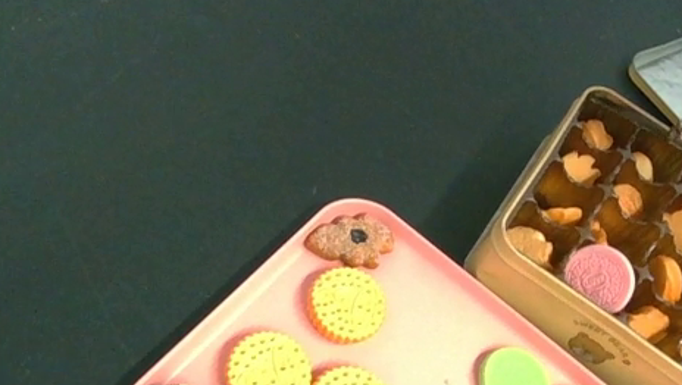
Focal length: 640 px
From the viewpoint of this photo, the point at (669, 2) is 670 millimetres away.
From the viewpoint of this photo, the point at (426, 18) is 559 millimetres away.
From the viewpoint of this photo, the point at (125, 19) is 475 millimetres away.
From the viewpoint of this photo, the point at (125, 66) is 451 millimetres away.
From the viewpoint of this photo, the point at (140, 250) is 375 millimetres away.
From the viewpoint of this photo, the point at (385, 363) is 367 millimetres away.
